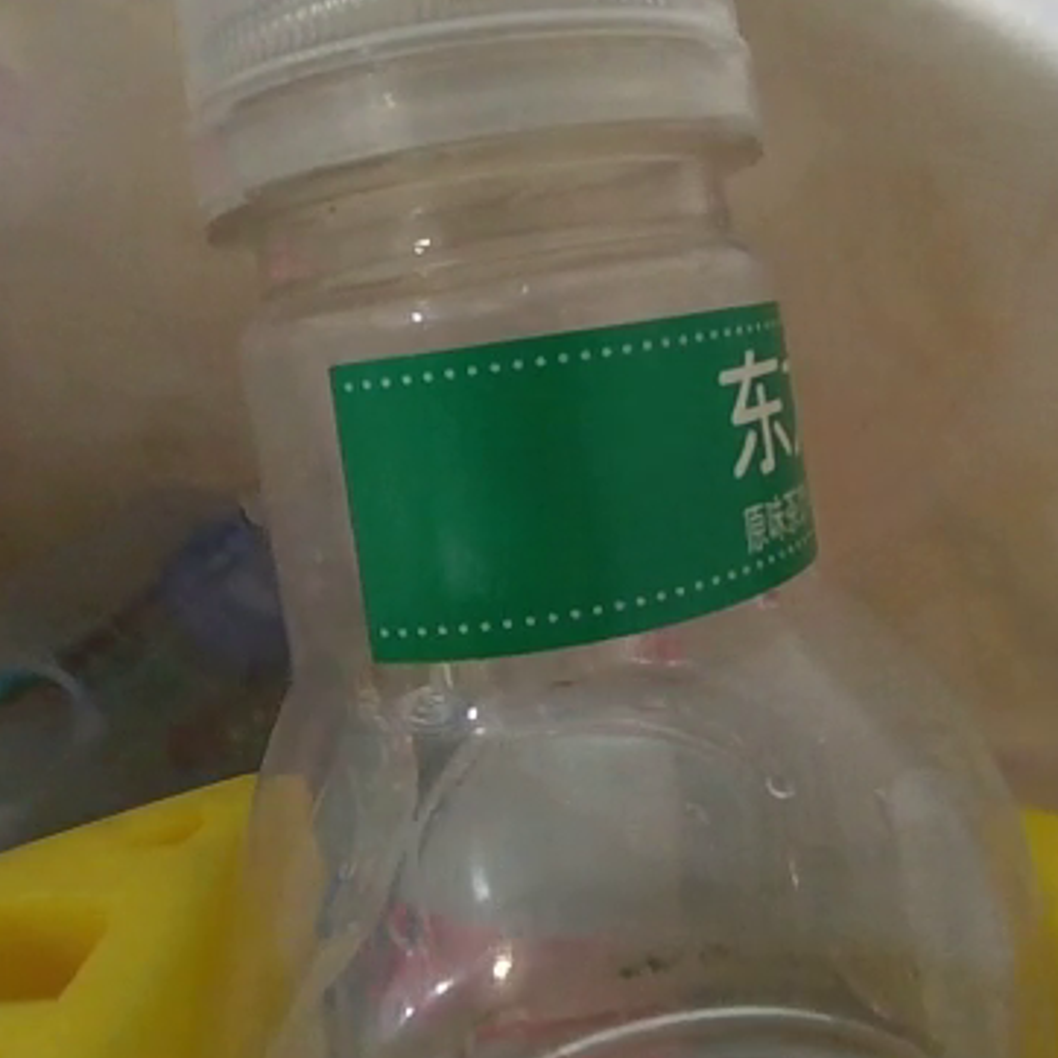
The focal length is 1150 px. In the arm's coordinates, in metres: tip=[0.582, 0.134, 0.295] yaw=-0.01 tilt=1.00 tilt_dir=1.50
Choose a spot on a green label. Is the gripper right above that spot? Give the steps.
Green label: pixel (559, 489)
Spot straight below the gripper: (647, 854)
Gap right in the image ~ -0.008 m
Gap up in the image ~ 0.015 m
Image right, in the arm's axes = (cos(yaw), sin(yaw)) = (cos(-0.01), sin(-0.01)) = (1.000, -0.010)
Image up, in the arm's axes = (-sin(yaw), cos(yaw)) = (0.010, 1.000)
Move = gap right * image right + gap up * image up = -0.008 * (1.000, -0.010) + 0.015 * (0.010, 1.000) = (-0.008, 0.015) m
Goal = tip + move = (0.582, 0.134) + (-0.008, 0.015) = (0.574, 0.149) m
Length of the move = sqrt((-0.008)**2 + 0.015**2) = 0.017 m
Lined up (within 0.02 m)? 0.017 < 0.02, so yes
